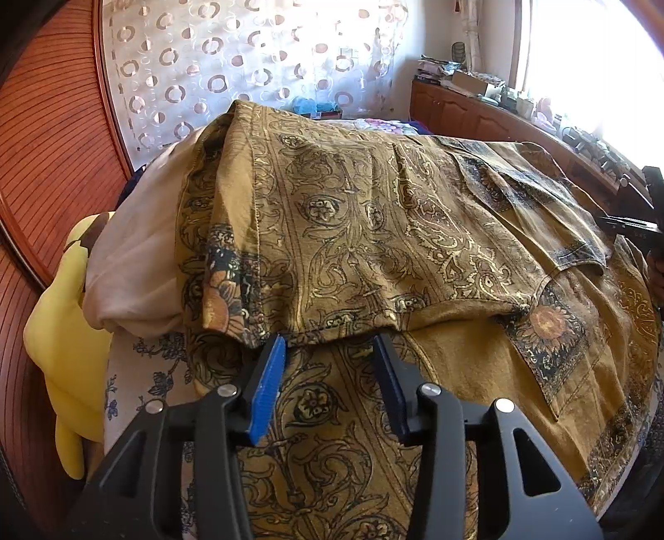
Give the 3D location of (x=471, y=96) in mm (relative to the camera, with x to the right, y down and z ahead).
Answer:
(942, -1199, 1182)

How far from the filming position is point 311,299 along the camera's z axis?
131mm

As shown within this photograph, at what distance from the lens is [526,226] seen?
17.7 cm

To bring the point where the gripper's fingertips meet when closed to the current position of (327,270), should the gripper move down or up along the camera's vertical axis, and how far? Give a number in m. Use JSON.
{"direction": "up", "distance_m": 0.038}

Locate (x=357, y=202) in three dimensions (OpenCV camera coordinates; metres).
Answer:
(0.019, -0.050, 0.166)

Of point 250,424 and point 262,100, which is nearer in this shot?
point 250,424

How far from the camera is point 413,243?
0.16 meters

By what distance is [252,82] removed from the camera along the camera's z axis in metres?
1.37

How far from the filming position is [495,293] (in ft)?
0.43

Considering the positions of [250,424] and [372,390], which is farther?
[372,390]

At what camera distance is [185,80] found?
3.824ft

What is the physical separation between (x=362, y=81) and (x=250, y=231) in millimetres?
2084

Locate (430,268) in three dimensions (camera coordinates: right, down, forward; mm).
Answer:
(60, -5, 144)

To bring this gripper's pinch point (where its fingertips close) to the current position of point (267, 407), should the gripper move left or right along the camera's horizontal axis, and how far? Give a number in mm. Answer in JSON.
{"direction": "left", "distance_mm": 22}

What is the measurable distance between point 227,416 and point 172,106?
6.763ft

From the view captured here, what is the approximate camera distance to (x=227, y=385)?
77 mm

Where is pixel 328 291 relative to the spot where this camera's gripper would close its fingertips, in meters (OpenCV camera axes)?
(0.000, -0.027, 0.005)

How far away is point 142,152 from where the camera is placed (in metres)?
1.41

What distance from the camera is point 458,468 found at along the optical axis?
4.3 centimetres

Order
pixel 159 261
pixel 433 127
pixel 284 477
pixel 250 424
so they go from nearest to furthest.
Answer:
pixel 250 424 → pixel 284 477 → pixel 159 261 → pixel 433 127

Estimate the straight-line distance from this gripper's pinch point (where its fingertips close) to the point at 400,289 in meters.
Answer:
0.05

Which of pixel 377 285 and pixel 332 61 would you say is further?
pixel 332 61

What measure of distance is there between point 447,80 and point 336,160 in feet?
6.48

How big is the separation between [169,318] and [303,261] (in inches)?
3.47

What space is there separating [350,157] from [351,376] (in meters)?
0.16

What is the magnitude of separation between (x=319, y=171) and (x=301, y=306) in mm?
97

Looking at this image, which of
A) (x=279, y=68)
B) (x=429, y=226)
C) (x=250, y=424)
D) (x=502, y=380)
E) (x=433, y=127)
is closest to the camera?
(x=250, y=424)
